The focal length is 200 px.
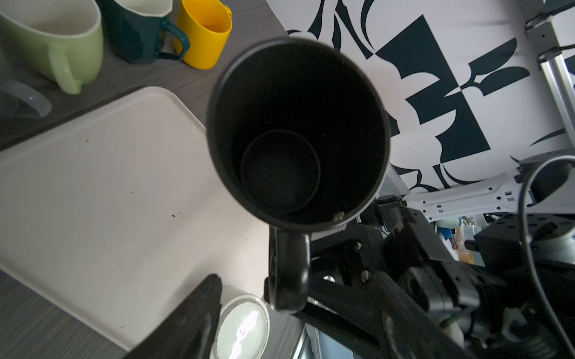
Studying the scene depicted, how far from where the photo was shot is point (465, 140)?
2.110ft

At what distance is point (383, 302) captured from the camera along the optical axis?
84mm

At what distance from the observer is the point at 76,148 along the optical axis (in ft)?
0.869

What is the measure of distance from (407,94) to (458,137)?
212 mm

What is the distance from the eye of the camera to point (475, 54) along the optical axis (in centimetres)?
51.3

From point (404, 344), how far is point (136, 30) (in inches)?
15.85

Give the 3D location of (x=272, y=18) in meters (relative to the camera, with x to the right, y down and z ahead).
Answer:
(-0.062, -0.438, 0.611)

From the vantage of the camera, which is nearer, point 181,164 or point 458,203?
point 181,164

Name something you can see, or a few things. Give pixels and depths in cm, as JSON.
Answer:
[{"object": "pale mug", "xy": [242, 323], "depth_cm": 25.6}]

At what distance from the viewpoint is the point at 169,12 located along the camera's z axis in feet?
0.921

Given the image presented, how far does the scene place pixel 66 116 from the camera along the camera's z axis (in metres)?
0.269

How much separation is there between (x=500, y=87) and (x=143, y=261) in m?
0.859

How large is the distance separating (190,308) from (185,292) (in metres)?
0.282

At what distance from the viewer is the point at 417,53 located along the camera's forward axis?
56.6 cm

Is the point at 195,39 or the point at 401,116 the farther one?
the point at 401,116

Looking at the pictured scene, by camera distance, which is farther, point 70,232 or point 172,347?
point 70,232

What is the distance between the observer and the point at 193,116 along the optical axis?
367 mm

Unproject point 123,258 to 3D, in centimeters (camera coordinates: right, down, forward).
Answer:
(-22.3, 10.6, 26.4)
